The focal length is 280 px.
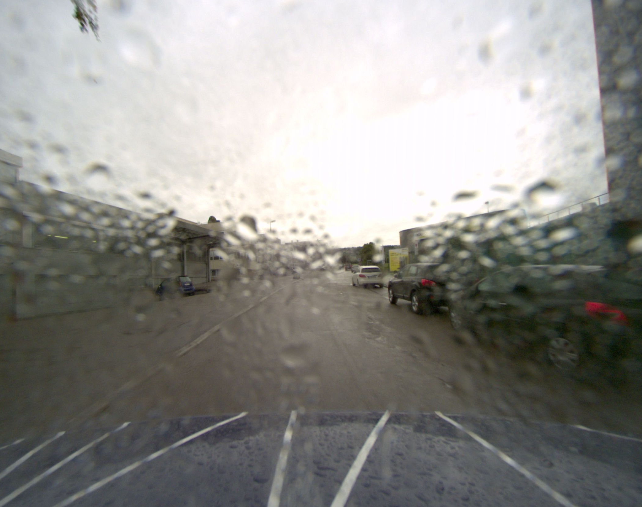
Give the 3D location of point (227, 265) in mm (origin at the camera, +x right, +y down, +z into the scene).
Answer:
(-15961, 2108, 45695)

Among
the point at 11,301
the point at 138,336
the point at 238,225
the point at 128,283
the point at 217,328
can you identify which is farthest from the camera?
the point at 238,225

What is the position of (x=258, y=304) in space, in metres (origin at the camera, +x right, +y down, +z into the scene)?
(-2.90, 2.31, 12.31)

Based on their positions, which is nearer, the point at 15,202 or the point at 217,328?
the point at 217,328

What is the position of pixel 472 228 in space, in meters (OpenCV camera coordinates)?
(24.62, -3.86, 49.15)

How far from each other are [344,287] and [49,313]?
19132 millimetres

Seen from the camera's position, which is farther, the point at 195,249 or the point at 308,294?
the point at 195,249

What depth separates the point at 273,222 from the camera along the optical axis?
39182 millimetres

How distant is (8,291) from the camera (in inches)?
536

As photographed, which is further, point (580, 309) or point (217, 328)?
point (217, 328)

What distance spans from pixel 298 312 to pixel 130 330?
17.1 ft

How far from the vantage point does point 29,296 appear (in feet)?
47.3

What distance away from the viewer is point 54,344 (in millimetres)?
5729

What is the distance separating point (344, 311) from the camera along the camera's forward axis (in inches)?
396

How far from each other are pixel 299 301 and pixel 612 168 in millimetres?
12362

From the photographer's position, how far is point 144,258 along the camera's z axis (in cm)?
2296

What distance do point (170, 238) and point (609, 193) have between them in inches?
1160

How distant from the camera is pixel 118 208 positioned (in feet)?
68.7

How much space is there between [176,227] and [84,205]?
6521 mm

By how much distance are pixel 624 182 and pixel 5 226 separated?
90.2 feet

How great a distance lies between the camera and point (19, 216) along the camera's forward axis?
1443 cm

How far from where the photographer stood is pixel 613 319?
358cm

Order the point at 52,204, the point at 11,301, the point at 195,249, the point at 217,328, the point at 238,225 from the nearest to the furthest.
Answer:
the point at 217,328 < the point at 11,301 < the point at 52,204 < the point at 195,249 < the point at 238,225
